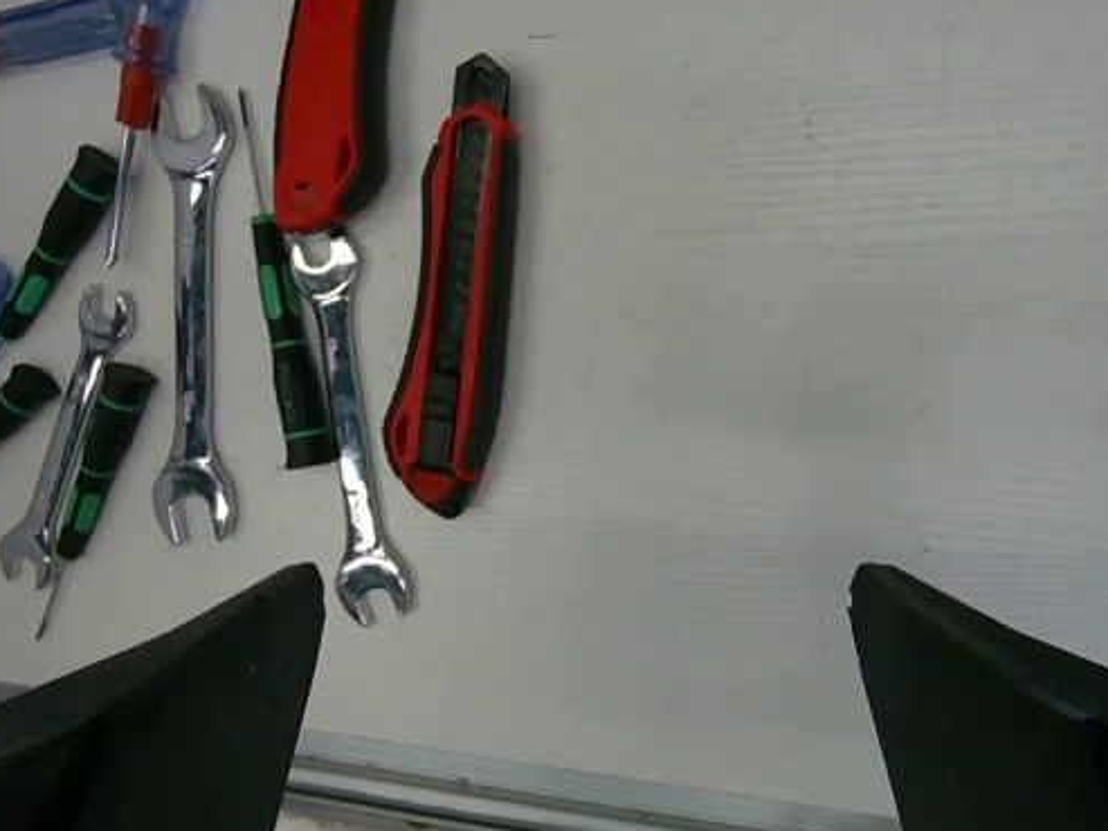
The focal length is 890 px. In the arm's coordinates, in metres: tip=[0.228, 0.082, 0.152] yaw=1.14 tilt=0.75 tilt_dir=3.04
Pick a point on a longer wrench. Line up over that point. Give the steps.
Longer wrench: pixel (194, 162)
Spot straight below the gripper: (726, 452)
Gap right in the picture ≈ -0.208 m
Gap up in the picture ≈ 0.109 m
Picture right, in the arm's axes = (cos(yaw), sin(yaw)) = (cos(1.14), sin(1.14)) = (0.418, 0.909)
Picture up, in the arm's axes = (-sin(yaw), cos(yaw)) = (-0.909, 0.418)
Move = gap right × picture right + gap up × picture up = -0.208 × (0.418, 0.909) + 0.109 × (-0.909, 0.418) = (-0.186, -0.144) m
New position = tip + move = (0.228, 0.082) + (-0.186, -0.144) = (0.042, -0.062) m
Distance to move = √((-0.186)² + (-0.144)²) = 0.235 m
Lined up already (within 0.02 m)? 0.235 ≥ 0.02, so no
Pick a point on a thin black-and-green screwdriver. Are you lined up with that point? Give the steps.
Thin black-and-green screwdriver: pixel (30, 387)
Spot straight below the gripper: (726, 452)
Gap right in the picture ≈ -0.295 m
Gap up in the picture ≈ 0.021 m
Picture right, in the arm's axes = (cos(yaw), sin(yaw)) = (cos(1.14), sin(1.14)) = (0.418, 0.909)
Picture up, in the arm's axes = (-sin(yaw), cos(yaw)) = (-0.909, 0.418)
Move = gap right × picture right + gap up × picture up = -0.295 × (0.418, 0.909) + 0.021 × (-0.909, 0.418) = (-0.142, -0.259) m
New position = tip + move = (0.228, 0.082) + (-0.142, -0.259) = (0.086, -0.177) m
Distance to move = √((-0.142)² + (-0.259)²) = 0.295 m
Lined up (within 0.02 m)? 0.295 ≥ 0.02, so no
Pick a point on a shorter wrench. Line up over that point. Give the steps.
Shorter wrench: pixel (30, 540)
Spot straight below the gripper: (726, 452)
Gap right in the picture ≈ -0.313 m
Gap up in the picture ≈ -0.049 m
Picture right, in the arm's axes = (cos(yaw), sin(yaw)) = (cos(1.14), sin(1.14)) = (0.418, 0.909)
Picture up, in the arm's axes = (-sin(yaw), cos(yaw)) = (-0.909, 0.418)
Move = gap right × picture right + gap up × picture up = -0.313 × (0.418, 0.909) + (-0.049) × (-0.909, 0.418) = (-0.086, -0.305) m
New position = tip + move = (0.228, 0.082) + (-0.086, -0.305) = (0.142, -0.223) m
Distance to move = √((-0.086)² + (-0.305)²) = 0.317 m
Lined up already (within 0.02 m)? 0.317 ≥ 0.02, so no
